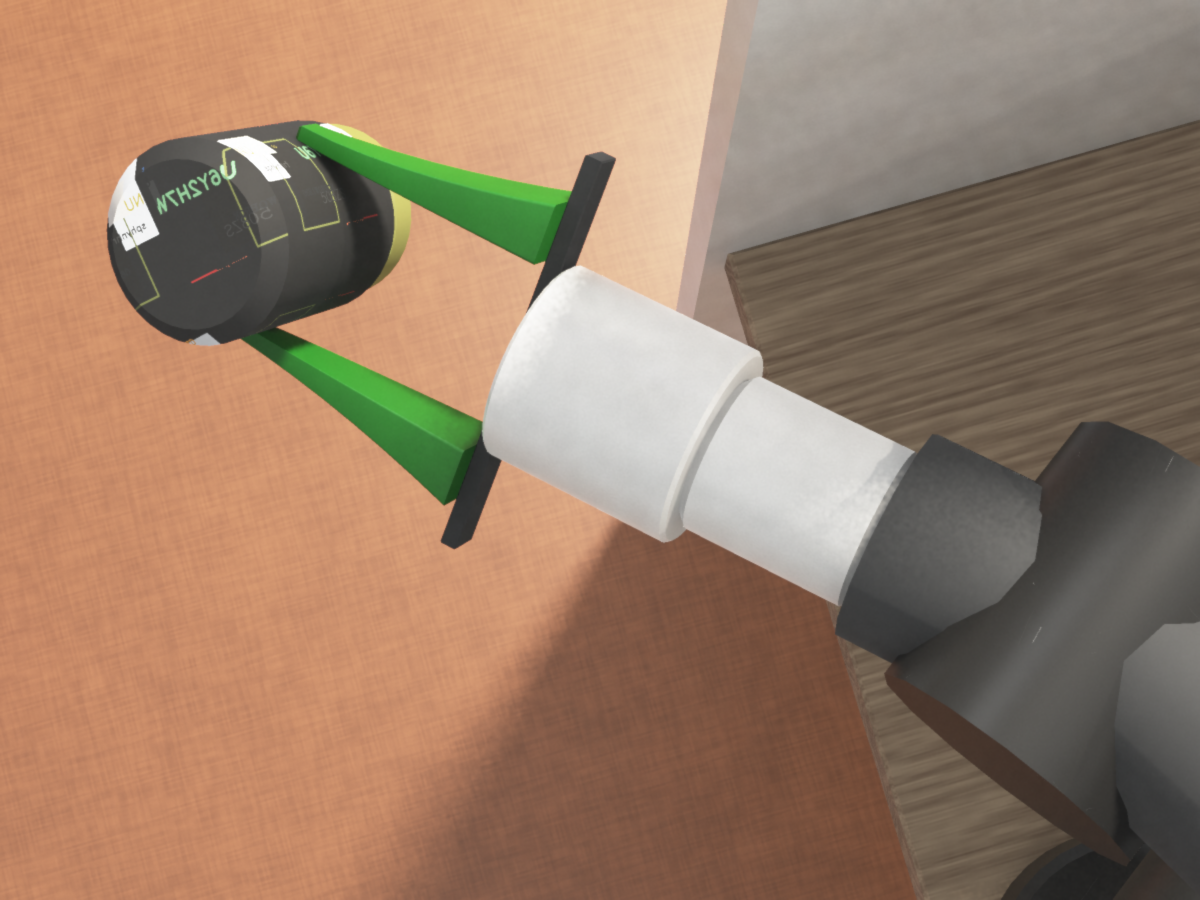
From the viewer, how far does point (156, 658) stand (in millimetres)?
1704

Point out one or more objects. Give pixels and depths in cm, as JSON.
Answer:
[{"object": "jar", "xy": [248, 232], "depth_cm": 65.4}]

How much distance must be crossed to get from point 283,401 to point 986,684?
1.192 m

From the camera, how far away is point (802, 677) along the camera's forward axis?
1.702m

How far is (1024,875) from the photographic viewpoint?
878 mm

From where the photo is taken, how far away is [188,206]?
2.164 ft

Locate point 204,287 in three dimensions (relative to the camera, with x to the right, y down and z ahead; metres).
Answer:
(-0.120, -0.049, 0.664)

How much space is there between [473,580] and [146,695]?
26.8cm

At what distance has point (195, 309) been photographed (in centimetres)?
66.6

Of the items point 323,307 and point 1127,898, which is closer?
point 323,307

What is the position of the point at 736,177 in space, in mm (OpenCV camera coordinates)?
(50, -100, 805)

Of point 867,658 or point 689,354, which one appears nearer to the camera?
point 689,354

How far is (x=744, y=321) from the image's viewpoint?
939 mm

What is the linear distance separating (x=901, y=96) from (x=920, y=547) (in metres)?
0.206

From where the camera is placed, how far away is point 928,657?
2.022 ft

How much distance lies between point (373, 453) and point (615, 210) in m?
0.274

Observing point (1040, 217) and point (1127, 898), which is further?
point (1040, 217)

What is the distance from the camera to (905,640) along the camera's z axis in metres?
0.629
